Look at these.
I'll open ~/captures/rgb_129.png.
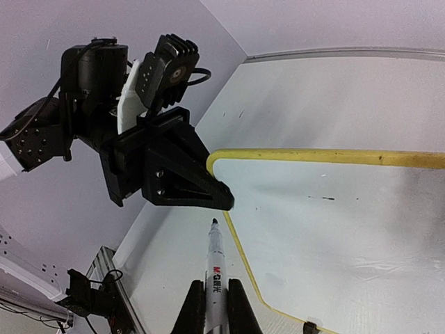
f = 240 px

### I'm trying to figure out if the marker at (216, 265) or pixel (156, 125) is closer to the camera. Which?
The marker at (216, 265)

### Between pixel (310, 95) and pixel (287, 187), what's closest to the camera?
Pixel (287, 187)

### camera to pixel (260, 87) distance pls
About 57.0 cm

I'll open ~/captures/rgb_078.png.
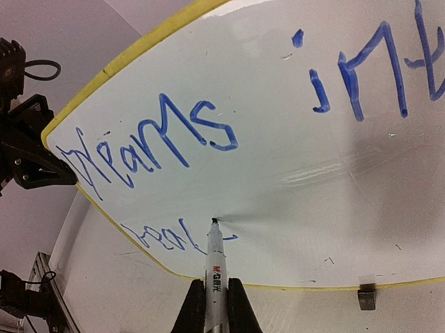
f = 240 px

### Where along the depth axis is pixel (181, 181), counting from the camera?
About 13.7 cm

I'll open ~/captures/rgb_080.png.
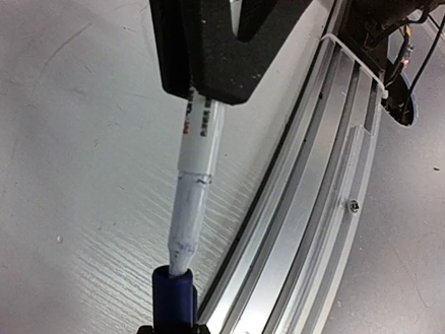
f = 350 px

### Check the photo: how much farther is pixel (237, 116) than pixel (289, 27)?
About 17.3 cm

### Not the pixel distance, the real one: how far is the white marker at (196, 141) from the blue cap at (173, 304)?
About 4.4 cm

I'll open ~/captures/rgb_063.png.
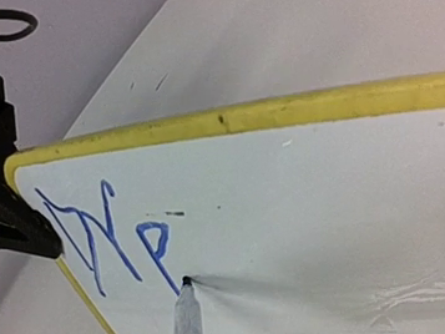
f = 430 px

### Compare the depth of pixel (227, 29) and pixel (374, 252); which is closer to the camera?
Pixel (374, 252)

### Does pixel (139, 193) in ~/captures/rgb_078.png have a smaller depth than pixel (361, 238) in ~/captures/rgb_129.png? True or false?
False

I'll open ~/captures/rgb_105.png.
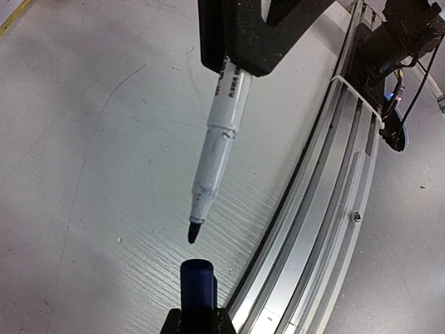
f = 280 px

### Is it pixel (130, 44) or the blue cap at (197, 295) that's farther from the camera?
Pixel (130, 44)

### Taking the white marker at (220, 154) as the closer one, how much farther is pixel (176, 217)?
About 12.3 cm

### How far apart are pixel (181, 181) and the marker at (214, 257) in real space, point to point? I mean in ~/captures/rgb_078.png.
About 4.7 cm

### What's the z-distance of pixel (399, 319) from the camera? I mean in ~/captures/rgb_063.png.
About 10.6 cm

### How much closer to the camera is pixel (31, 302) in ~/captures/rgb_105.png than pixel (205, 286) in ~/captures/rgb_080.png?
6.9 cm

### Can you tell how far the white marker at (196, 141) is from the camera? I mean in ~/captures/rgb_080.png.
About 8.4 cm

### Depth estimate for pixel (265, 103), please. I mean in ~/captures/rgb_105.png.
About 27.9 cm

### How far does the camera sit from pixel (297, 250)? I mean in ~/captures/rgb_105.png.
About 22.7 cm

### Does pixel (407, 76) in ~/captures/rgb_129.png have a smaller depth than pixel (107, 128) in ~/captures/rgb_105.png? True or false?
False

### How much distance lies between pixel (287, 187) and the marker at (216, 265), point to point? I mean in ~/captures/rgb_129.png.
About 6.6 cm

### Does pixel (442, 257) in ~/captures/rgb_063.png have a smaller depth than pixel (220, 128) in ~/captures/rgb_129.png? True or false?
True

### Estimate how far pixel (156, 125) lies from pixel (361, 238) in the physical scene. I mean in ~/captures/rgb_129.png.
About 18.6 cm

